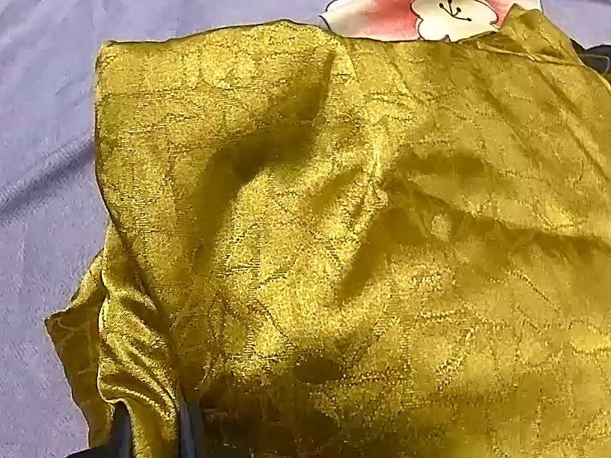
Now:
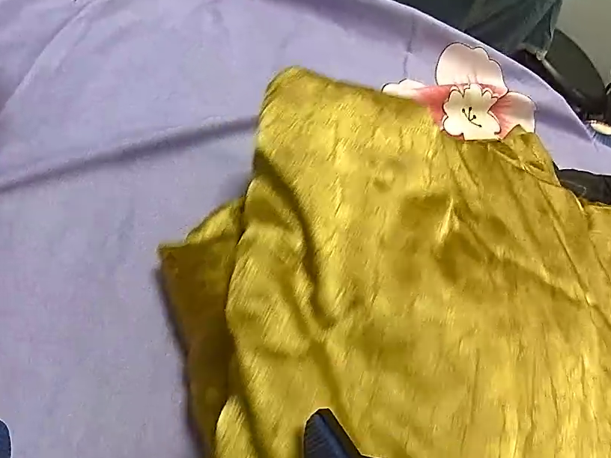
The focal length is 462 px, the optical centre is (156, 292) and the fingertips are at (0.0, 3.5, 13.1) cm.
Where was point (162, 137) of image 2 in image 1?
[55, 163]
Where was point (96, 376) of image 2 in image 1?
out of view
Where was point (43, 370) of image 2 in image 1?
out of view
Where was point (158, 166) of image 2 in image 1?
[51, 202]
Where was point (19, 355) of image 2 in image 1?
out of view
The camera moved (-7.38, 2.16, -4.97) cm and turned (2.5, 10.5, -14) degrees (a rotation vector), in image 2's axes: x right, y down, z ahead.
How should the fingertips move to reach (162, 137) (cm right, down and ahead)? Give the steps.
In image 1: (55, 163)
Lens distortion: small
Corrected for the turn = (55, 163) rotated by (-2.5, -10.5, 14) degrees = (-2, 146)
Disparity in x = -2 − 162 = -164 px
Pixels from centre = -2 − 156 = -158 px
Depth = (focal length × move right − pixels from centre × move ahead) / disparity = (462 × (-7.38) − (-158) × (-4.97)) / (-164) = (-3409.56 − 785.26) / (-164) = -4194.82 / (-164) = 25.6 cm
Right of the camera ≈ 0.4 cm
Down from the camera ≈ -8.9 cm
From the fingertips = (right, down, depth) − fingertips = (0.4, -8.9, 25.6) − (0.0, 3.5, 13.1) = (0.4, -12.4, 12.5) cm
Is that point where the fingertips would close? no
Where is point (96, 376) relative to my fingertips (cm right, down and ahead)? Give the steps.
In image 1: out of view, so can't triangulate
Depth by eye ≈ 20.4 cm
Right of the camera = (x − centre x) × depth / focal length = (96 − 156) × 20.4 / 462 = -2.6 cm
Down from the camera = (y − centre y) × depth / focal length = (376 − 292) × 20.4 / 462 = 3.7 cm
From the fingertips = (right, down, depth) − fingertips = (-2.6, 3.7, 20.4) − (0.0, 3.5, 13.1) = (-2.6, 0.2, 7.3) cm
Is that point where the fingertips would close? no
